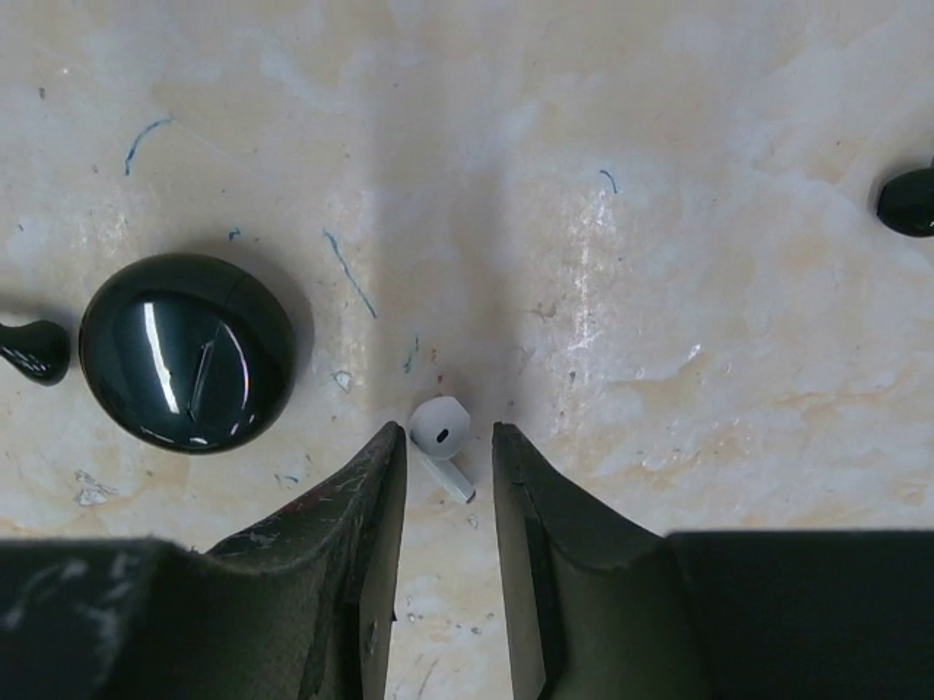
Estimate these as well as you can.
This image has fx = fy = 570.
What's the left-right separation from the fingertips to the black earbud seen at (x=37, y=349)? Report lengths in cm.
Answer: left 9.9 cm
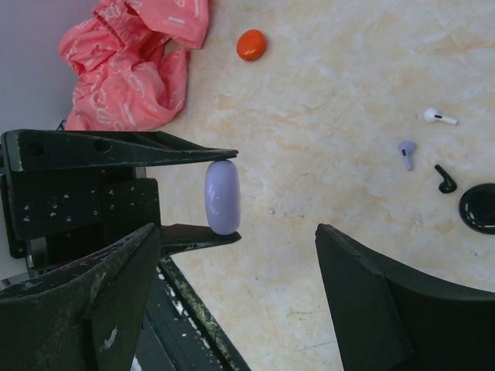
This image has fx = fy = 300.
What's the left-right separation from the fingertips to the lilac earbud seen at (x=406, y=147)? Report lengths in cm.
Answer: right 18.0 cm
